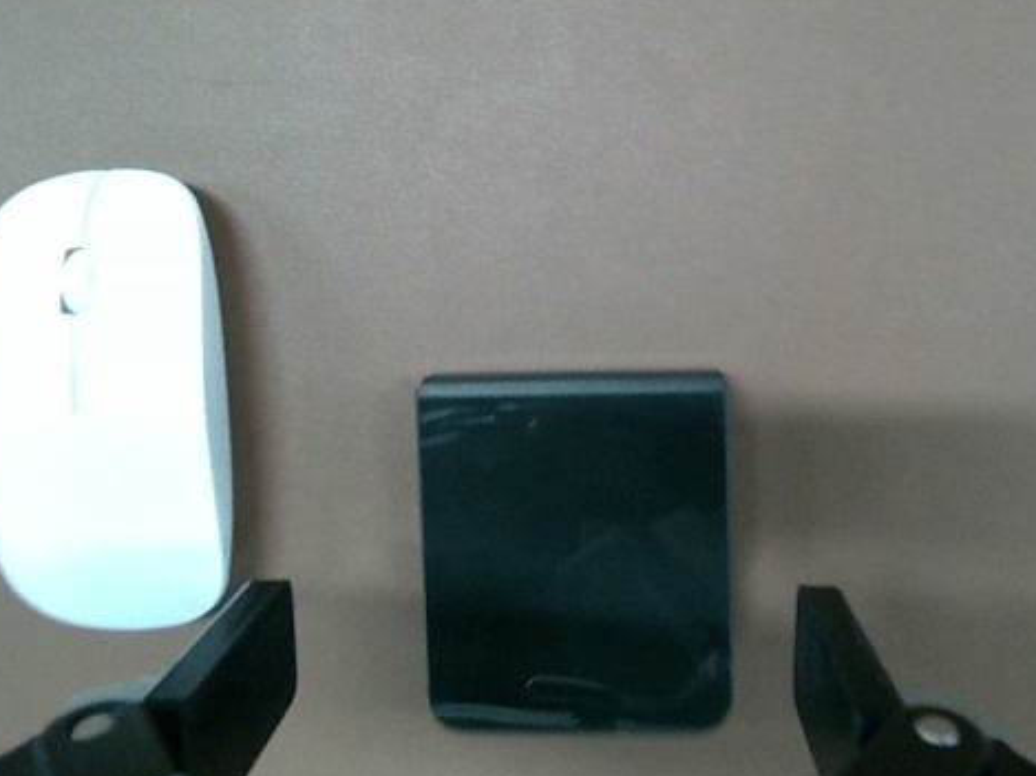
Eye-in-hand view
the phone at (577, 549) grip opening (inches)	2.8
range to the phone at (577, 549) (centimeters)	19.6
